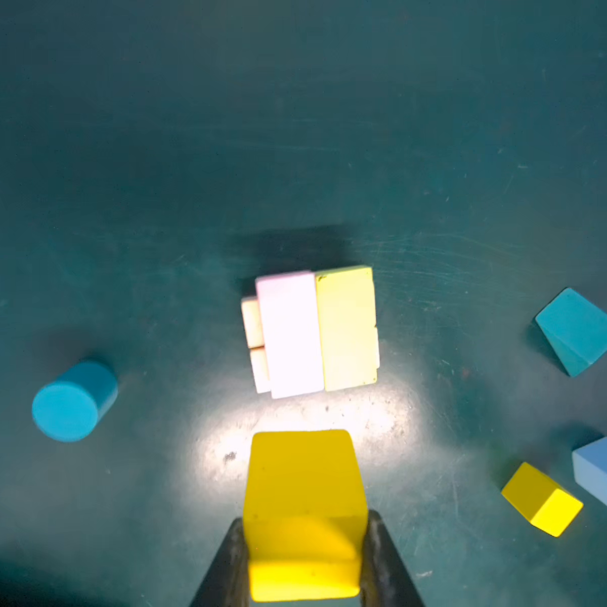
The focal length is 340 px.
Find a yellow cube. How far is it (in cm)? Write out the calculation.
Pixel: (534, 494)
Edges: (526, 518), (555, 482)
Size in pixels = sqrt((555 - 526)^2 + (518 - 482)^2) = 46 px
Actual size: about 3.1 cm
Distance = focal length * actual size / size in pixels = 340 * 3.1 / 46 = 22.9 cm
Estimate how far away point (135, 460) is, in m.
0.215
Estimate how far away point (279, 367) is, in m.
0.181
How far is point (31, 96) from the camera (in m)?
0.161
